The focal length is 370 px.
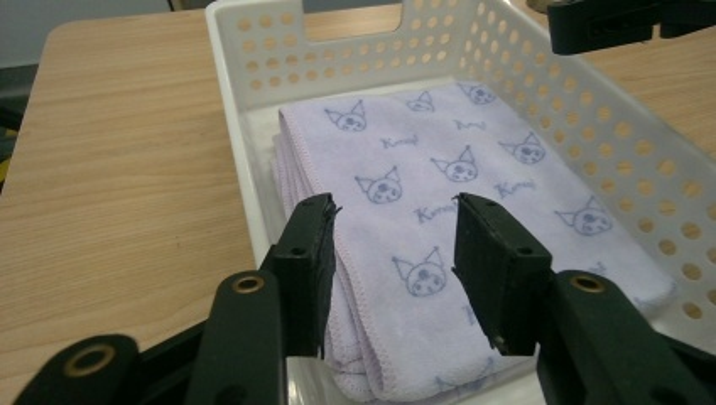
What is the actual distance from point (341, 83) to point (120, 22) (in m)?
0.255

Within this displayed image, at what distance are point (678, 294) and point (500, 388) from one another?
109mm

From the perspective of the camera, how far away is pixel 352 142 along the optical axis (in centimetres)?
23.7

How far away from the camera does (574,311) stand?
6.0 cm

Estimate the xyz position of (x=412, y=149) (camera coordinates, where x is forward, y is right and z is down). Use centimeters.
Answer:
(23.6, 3.6, -3.4)

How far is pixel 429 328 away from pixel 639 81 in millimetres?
353

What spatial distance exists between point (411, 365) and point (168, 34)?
38.1cm

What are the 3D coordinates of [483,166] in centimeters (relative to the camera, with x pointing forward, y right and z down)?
(23.2, 8.1, -2.3)

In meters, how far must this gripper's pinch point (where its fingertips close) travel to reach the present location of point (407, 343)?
0.077

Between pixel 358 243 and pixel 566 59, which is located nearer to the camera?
pixel 358 243

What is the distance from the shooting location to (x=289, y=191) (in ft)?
0.773

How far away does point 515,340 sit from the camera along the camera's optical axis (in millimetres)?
77

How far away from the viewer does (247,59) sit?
0.877ft

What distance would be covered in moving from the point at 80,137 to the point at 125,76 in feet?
0.256

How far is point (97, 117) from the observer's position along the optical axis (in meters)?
0.285

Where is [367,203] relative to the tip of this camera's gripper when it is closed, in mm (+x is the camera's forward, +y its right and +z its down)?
(98, -5, -6)

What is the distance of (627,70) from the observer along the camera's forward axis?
1.206 ft

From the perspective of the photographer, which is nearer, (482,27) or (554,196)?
(554,196)

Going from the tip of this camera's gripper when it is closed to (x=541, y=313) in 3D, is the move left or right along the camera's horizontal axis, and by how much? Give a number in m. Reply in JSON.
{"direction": "right", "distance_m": 0.026}

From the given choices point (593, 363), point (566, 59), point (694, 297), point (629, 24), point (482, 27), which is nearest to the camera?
point (593, 363)

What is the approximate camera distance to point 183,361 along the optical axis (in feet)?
0.213

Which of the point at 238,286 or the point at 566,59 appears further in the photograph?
the point at 566,59

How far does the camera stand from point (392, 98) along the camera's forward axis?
25.9 cm

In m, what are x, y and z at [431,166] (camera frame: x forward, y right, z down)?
(0.229, 0.047, -0.022)

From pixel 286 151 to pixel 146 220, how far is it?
0.099 metres

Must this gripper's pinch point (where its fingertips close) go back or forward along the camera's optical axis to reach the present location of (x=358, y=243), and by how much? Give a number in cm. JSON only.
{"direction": "forward", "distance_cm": 8.0}

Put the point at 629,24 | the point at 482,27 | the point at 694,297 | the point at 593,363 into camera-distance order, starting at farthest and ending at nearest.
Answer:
the point at 482,27
the point at 694,297
the point at 629,24
the point at 593,363
